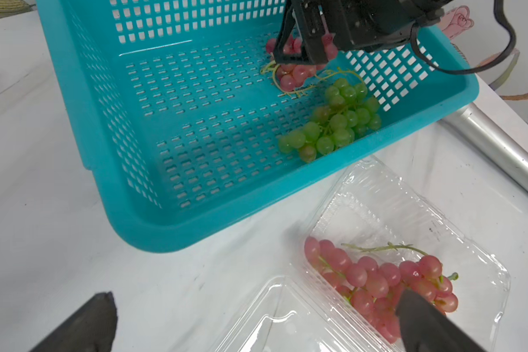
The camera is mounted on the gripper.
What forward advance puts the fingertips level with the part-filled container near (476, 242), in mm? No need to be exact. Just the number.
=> 186
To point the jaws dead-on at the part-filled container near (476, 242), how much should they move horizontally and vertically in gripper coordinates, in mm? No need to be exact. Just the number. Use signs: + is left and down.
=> (-248, 154)
